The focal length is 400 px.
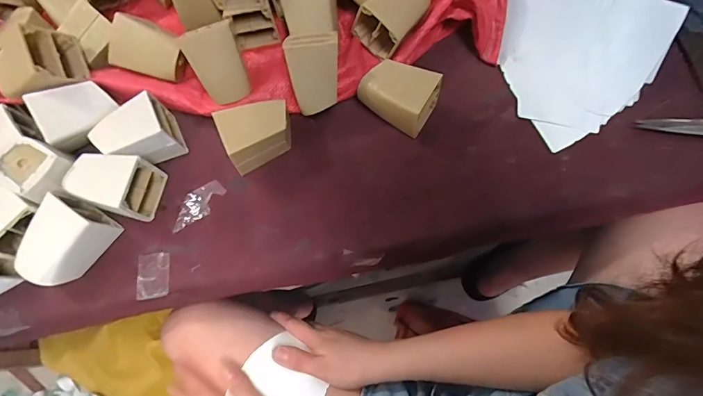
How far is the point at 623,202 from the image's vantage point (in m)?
0.45

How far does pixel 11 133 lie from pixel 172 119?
151mm

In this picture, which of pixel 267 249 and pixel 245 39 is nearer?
pixel 267 249

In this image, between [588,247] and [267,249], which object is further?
[588,247]

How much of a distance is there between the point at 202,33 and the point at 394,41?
7.70 inches

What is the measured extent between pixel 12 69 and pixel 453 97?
0.46m

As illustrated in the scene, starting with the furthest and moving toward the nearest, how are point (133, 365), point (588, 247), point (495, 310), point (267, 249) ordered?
point (495, 310)
point (133, 365)
point (588, 247)
point (267, 249)

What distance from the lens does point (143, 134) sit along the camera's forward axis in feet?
1.32

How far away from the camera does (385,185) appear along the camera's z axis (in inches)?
16.92

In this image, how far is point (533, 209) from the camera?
0.44 meters

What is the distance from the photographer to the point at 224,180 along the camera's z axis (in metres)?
0.45

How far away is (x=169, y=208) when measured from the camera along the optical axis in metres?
0.44

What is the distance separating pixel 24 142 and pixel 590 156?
581 millimetres

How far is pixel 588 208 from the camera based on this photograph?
43.9 cm

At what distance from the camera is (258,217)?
432mm

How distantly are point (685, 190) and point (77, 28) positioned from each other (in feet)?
2.31

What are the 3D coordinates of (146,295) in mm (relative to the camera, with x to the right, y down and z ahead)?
(-211, 101, 411)

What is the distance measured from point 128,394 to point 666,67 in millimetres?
1137

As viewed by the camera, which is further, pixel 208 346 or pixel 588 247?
pixel 588 247

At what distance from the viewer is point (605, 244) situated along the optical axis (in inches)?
19.98

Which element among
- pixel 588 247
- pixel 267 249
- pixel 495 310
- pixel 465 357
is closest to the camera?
pixel 465 357

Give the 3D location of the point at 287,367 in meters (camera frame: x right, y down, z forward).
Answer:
(-0.069, 0.183, 0.431)

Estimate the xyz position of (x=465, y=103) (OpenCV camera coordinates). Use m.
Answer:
(0.131, -0.109, 0.457)
